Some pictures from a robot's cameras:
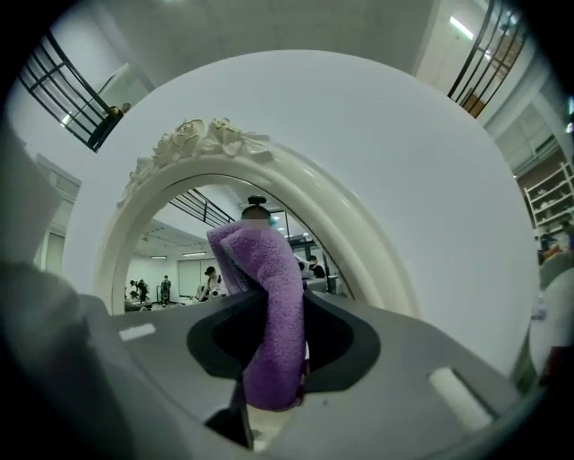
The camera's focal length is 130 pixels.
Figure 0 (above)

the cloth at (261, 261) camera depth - 107 mm
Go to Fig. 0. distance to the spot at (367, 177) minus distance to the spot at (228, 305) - 63 mm
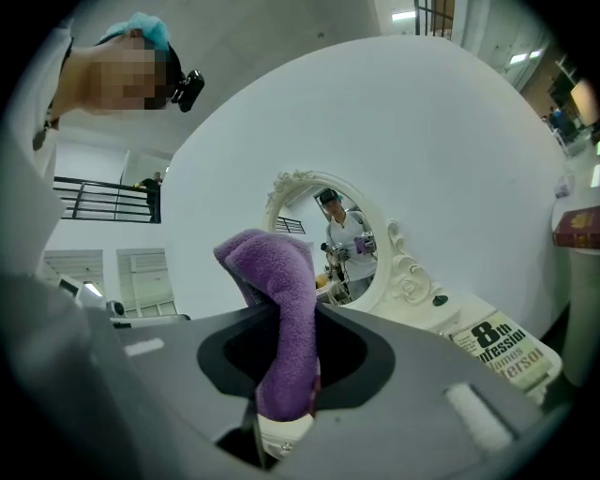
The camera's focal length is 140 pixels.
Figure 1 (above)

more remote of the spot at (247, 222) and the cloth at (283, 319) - the spot at (247, 222)
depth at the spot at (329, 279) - 628 mm
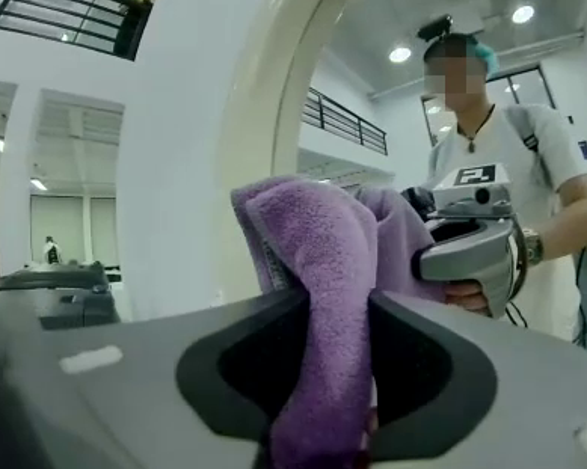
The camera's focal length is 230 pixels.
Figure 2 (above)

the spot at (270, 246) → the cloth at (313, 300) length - 33 mm
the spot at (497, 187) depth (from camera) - 159 mm
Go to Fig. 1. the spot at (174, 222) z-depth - 1426 mm
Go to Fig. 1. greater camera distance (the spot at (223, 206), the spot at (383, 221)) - the spot at (223, 206)
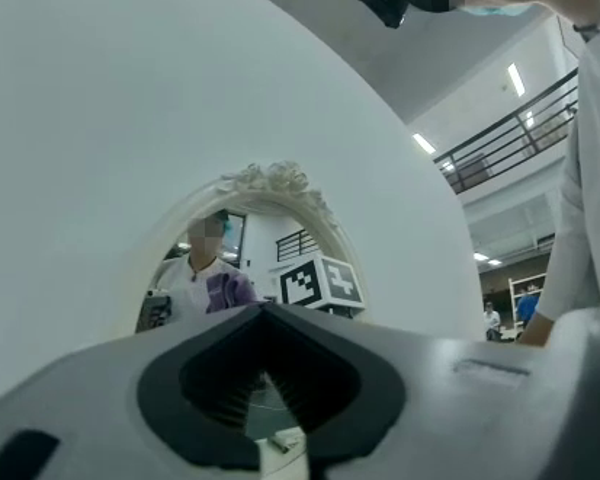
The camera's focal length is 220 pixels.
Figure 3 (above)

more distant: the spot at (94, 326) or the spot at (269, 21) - the spot at (269, 21)
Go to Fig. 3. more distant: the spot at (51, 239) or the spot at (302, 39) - the spot at (302, 39)
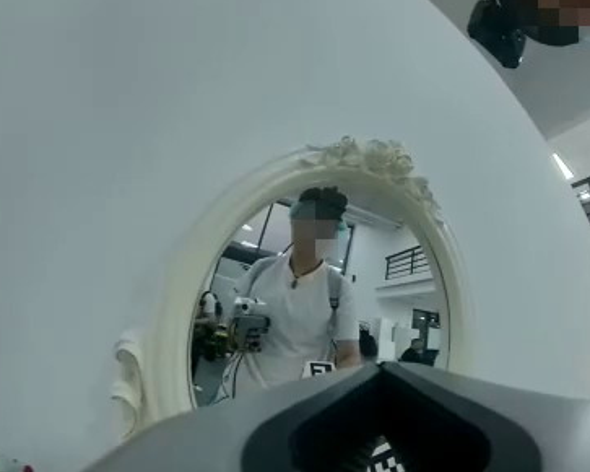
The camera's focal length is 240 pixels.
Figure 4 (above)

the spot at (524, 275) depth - 491 mm
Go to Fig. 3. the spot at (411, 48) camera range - 2992 mm
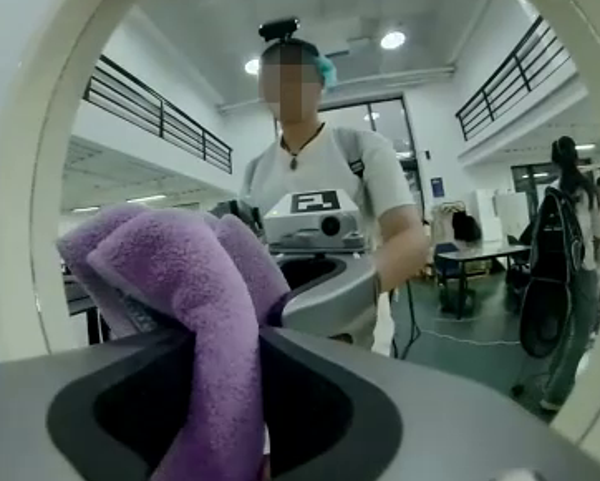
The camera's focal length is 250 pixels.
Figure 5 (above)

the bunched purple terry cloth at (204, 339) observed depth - 95 mm
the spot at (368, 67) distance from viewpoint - 5170 mm
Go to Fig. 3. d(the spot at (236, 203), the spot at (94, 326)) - 323 mm
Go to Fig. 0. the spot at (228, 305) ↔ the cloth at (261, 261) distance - 44 mm
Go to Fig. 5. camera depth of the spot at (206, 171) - 4567 mm
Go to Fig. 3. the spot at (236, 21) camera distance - 623 mm
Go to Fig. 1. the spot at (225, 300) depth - 938 mm
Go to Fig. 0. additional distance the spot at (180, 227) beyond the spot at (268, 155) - 2498 mm
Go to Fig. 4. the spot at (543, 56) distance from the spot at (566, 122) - 1259 mm
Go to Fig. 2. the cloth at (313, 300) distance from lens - 106 mm
